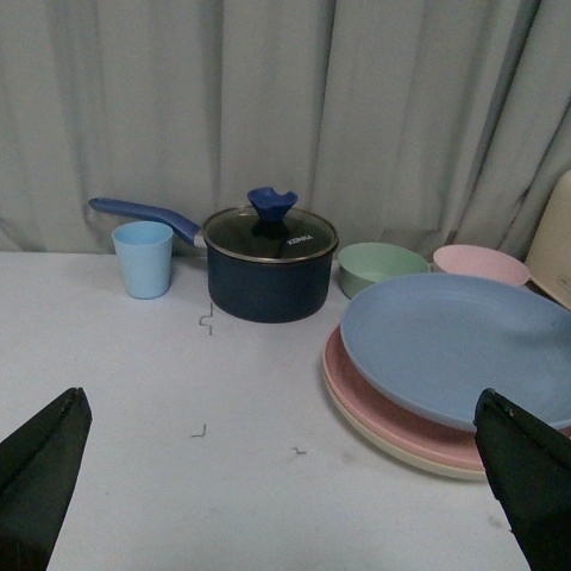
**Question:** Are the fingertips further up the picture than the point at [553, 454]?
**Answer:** yep

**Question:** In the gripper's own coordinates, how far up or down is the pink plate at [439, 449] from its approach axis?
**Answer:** 228 millimetres down

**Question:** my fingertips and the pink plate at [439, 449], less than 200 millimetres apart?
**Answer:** nope

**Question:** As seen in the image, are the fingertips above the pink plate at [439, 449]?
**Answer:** yep

